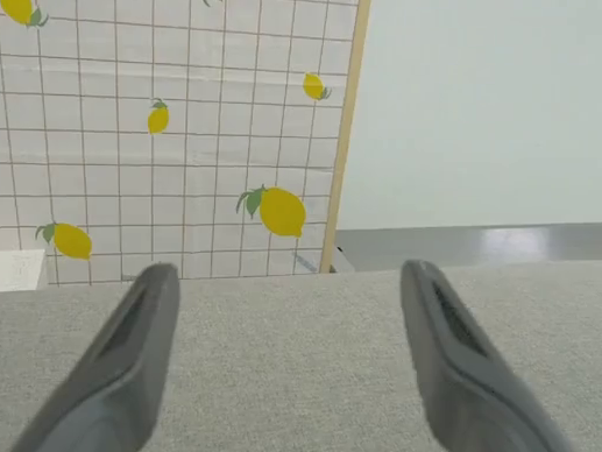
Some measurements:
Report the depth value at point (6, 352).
~12.6 in

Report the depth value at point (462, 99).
~45.9 in

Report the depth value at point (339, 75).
~35.1 in

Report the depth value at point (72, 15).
~29.4 in

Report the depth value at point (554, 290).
~18.9 in

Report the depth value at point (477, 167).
~49.2 in

